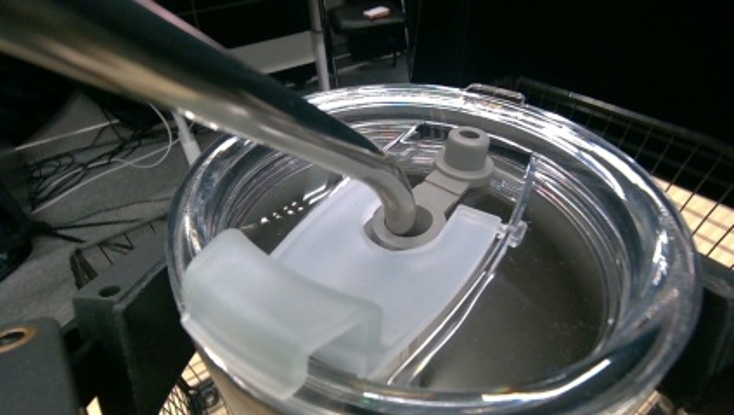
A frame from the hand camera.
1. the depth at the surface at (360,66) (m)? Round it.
2.60
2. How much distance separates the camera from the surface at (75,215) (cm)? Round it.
147
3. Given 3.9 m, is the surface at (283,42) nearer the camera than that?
yep
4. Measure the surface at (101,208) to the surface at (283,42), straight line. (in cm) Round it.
118
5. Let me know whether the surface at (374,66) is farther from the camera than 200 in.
nope
